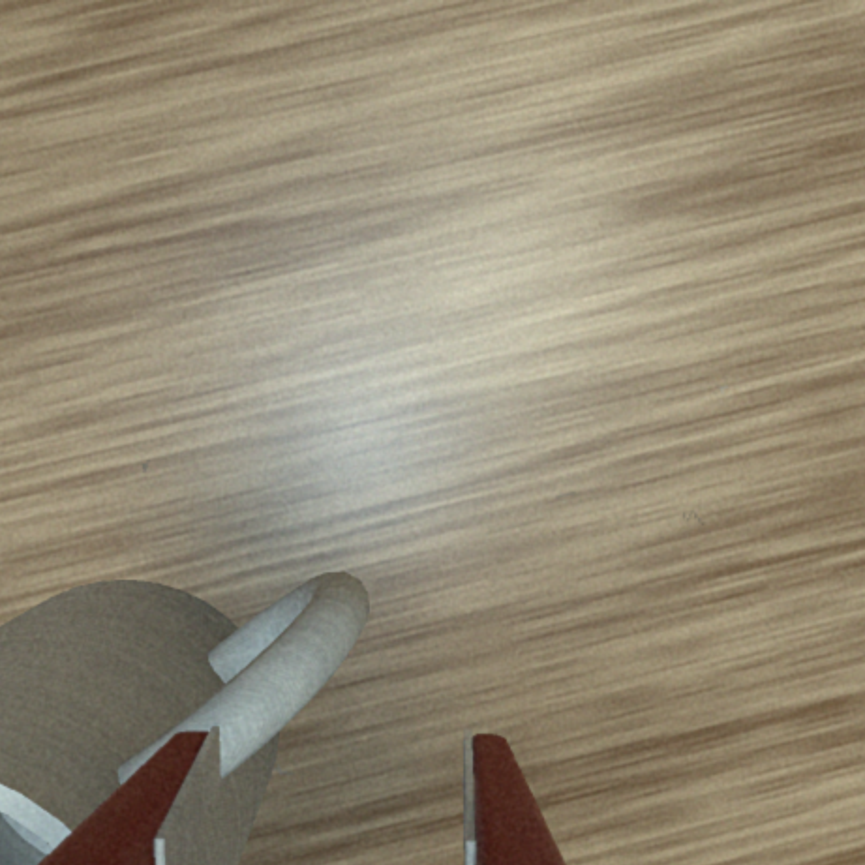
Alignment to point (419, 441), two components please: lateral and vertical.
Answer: 3mm to the right, 7mm up
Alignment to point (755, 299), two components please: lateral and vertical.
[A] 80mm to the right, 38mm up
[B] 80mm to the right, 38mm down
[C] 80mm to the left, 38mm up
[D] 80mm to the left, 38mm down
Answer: [A]
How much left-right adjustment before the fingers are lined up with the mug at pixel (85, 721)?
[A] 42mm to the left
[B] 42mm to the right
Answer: [A]
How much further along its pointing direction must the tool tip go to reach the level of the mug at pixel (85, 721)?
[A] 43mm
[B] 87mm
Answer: [A]
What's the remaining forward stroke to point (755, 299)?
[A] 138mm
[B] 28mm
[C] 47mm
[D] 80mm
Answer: [A]
